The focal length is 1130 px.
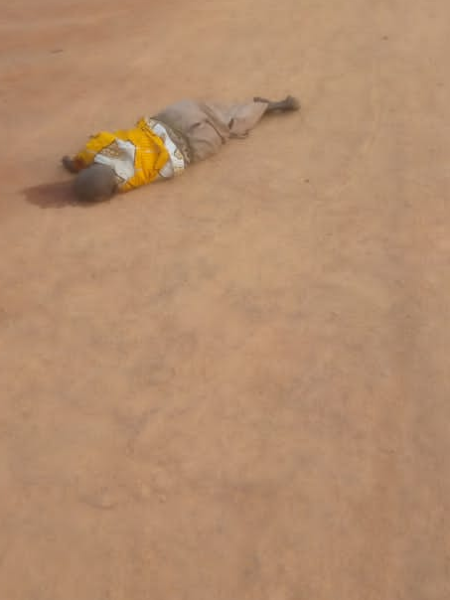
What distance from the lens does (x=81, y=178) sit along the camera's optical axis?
5.53 meters

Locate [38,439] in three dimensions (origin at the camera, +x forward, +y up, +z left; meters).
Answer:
(3.72, -0.45, 0.61)

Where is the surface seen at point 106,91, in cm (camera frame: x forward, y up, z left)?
(725, 135, 77)

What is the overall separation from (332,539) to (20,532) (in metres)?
0.89

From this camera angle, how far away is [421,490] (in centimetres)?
347

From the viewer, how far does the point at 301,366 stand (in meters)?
4.10

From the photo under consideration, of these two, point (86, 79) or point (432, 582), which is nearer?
point (432, 582)

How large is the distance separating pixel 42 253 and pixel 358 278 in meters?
1.40

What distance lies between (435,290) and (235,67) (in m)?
3.49

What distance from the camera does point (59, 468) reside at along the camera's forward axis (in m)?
3.58

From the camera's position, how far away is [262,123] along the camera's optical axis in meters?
6.53

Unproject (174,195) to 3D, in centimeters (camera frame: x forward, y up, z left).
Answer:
(561, 52, 25)

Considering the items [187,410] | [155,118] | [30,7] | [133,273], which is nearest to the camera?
[187,410]

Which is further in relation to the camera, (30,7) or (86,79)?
(30,7)

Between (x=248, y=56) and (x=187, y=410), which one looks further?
(x=248, y=56)

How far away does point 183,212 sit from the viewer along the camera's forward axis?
541cm

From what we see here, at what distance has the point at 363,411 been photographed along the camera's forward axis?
3.84 meters

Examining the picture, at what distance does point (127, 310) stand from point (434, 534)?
1680 mm

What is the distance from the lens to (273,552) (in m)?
3.23

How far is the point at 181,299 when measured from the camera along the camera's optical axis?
4589 mm

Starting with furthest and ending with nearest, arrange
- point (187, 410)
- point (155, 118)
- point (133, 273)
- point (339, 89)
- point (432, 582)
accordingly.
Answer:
point (339, 89)
point (155, 118)
point (133, 273)
point (187, 410)
point (432, 582)

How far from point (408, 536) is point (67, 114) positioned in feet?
13.9

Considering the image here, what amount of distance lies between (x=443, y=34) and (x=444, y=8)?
3.19 feet
